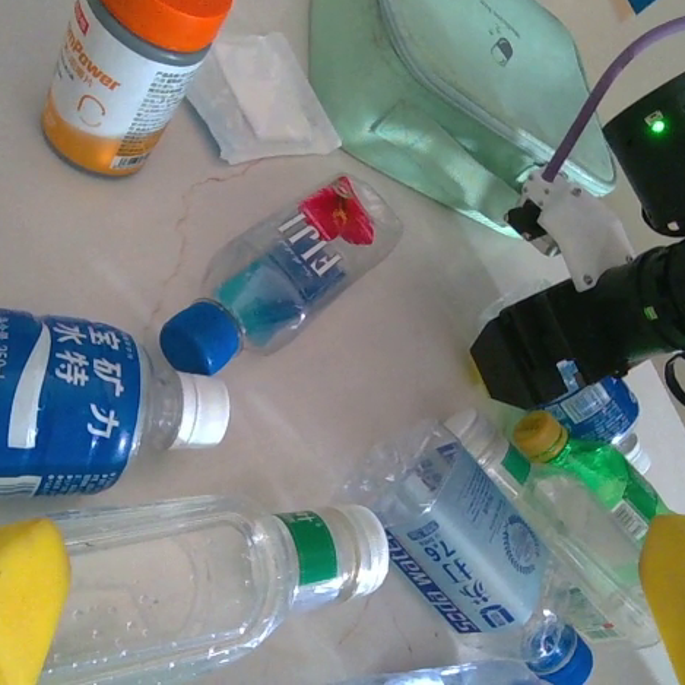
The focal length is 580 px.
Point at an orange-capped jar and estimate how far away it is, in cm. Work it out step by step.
Position in the image: (135, 75)
Edge pixels: (60, 48), (187, 86)
Size in the image = √((187 - 60)² + (86 - 48)²) = 133 px
True size ≈ 5.5 cm
Distance = focal length · true size / size in the image = 580 · 5.5 / 133 = 24.0 cm
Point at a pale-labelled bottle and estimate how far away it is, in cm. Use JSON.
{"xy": [473, 546], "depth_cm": 26.9}
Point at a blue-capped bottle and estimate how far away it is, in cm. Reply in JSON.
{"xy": [298, 269], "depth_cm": 27.3}
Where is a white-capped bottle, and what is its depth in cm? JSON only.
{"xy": [50, 400], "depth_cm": 17.6}
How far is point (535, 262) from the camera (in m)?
0.529
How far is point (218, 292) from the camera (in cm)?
27.8
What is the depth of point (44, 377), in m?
0.176
